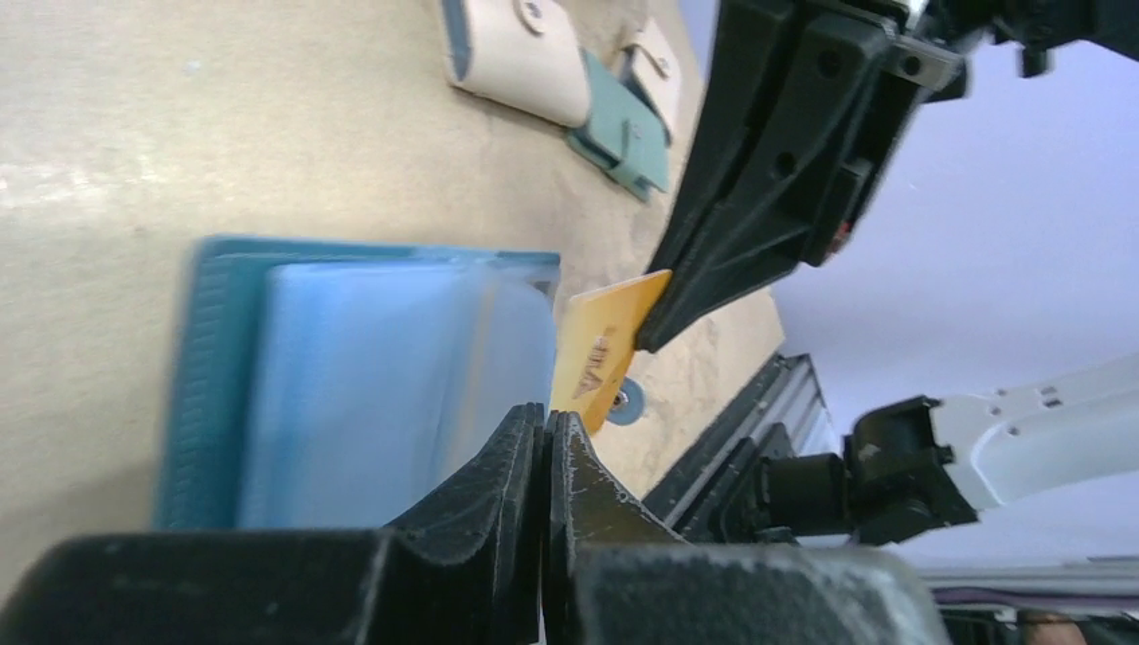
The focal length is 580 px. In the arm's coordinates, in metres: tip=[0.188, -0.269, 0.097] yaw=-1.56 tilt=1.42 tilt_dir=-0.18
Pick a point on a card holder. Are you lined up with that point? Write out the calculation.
Card holder: pixel (512, 57)
Spot straight below the gripper: (347, 473)
Offset right in the image ≈ 0.029 m
Offset up in the image ≈ 0.219 m
Image right, in the arm's axes = (cos(yaw), sin(yaw)) = (cos(-1.56), sin(-1.56)) = (0.011, -1.000)
Image up, in the arm's axes = (-sin(yaw), cos(yaw)) = (1.000, 0.011)
Move = offset right * image right + offset up * image up = 0.029 * (0.011, -1.000) + 0.219 * (1.000, 0.011) = (0.219, -0.027) m
Goal = tip + move = (0.188, -0.269) + (0.219, -0.027) = (0.407, -0.296) m
Distance to move = sqrt(0.219^2 + (-0.027)^2) = 0.221 m
Lined up (within 0.02 m)? 0.221 >= 0.02, so no
